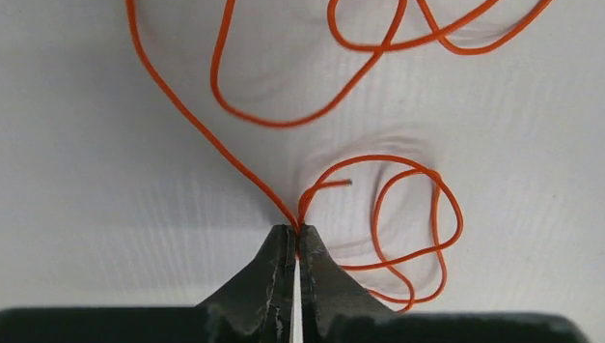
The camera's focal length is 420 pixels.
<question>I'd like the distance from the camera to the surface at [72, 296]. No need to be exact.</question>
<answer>Roughly 16 centimeters</answer>
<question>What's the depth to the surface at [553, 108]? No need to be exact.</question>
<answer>Roughly 14 centimeters</answer>
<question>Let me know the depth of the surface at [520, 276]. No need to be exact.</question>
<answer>Roughly 18 centimeters</answer>
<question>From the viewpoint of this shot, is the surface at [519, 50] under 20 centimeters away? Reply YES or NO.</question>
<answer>YES</answer>
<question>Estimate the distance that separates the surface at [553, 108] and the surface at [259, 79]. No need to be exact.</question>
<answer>Roughly 10 centimeters</answer>
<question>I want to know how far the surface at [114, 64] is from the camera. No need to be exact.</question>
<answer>Roughly 11 centimeters</answer>
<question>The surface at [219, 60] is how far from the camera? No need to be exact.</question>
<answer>Roughly 11 centimeters</answer>
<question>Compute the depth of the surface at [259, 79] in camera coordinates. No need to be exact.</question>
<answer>Roughly 12 centimeters</answer>
